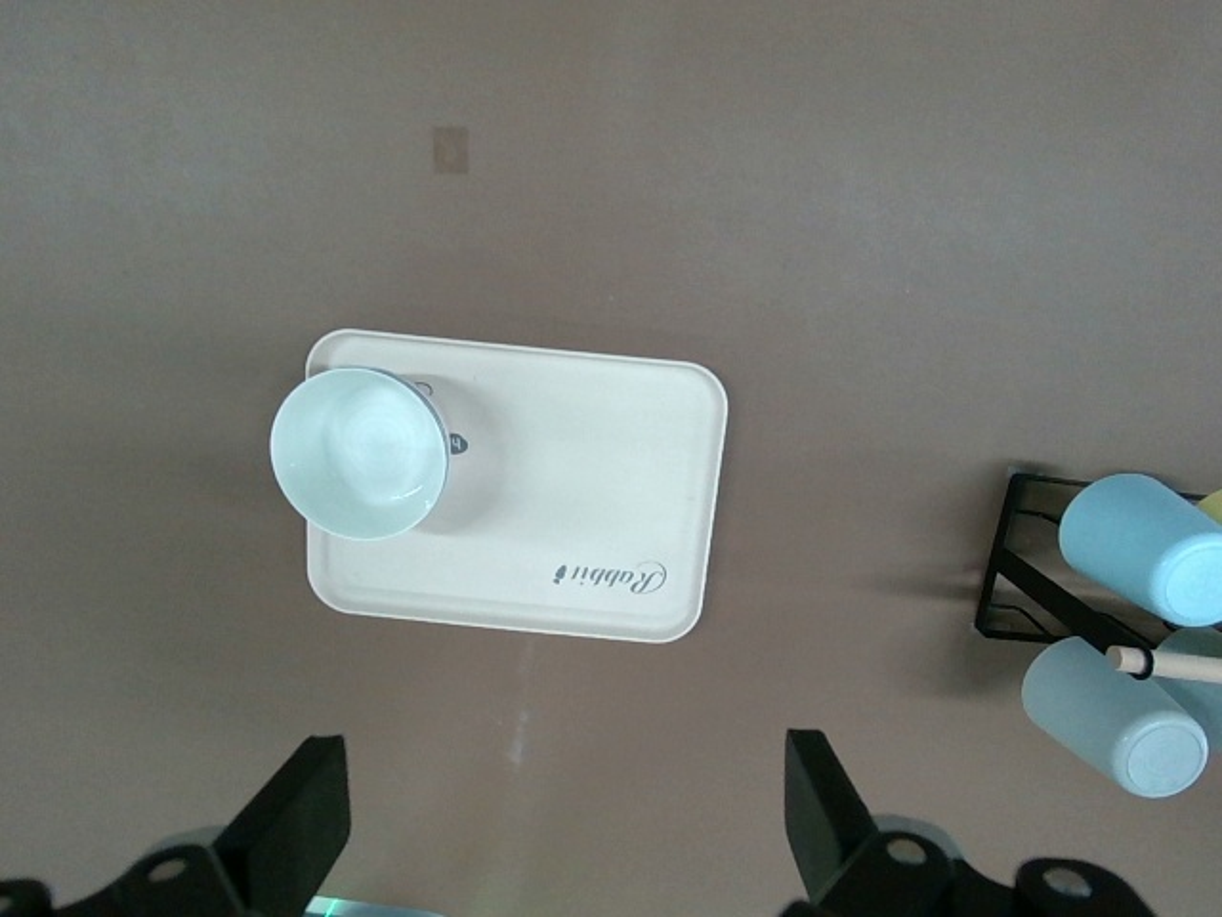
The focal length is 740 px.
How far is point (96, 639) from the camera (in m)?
0.597
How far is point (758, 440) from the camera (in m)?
0.549
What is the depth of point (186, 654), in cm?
59.9
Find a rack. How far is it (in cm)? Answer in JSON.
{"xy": [1001, 572], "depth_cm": 54.8}
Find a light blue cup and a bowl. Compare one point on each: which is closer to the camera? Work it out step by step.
Light blue cup: pixel (1144, 551), depth ~ 41.8 cm
Bowl: pixel (365, 455), depth ~ 53.7 cm
Compare the depths: 41.8 < 53.7
Answer: light blue cup
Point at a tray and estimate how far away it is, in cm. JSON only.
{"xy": [594, 490], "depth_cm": 55.8}
